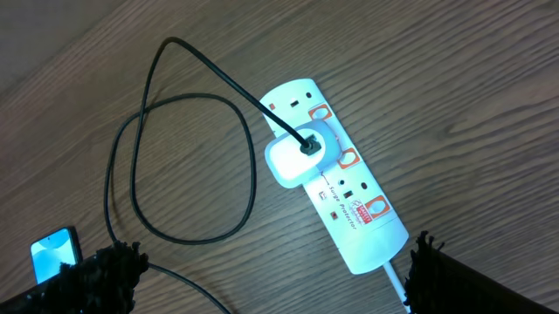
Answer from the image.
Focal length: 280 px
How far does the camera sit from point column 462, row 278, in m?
Around 0.071 metres
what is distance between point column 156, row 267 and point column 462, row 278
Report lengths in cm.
Around 35.1 centimetres
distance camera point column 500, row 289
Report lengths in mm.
Around 64 millimetres
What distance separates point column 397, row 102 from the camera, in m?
Around 0.299 metres
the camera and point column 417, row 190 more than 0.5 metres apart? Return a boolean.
False
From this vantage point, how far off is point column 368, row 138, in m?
Around 0.302 metres
